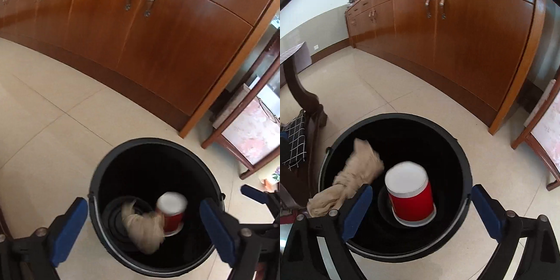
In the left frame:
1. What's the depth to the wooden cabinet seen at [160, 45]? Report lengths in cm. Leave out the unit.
50.7
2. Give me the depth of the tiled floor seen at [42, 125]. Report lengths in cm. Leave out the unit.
51.0
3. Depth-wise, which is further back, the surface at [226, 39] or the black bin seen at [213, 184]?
surface at [226, 39]
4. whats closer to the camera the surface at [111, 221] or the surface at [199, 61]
surface at [111, 221]
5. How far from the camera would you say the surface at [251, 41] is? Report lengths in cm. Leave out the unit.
33.5
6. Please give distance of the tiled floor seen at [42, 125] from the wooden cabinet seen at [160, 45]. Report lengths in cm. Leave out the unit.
51.9
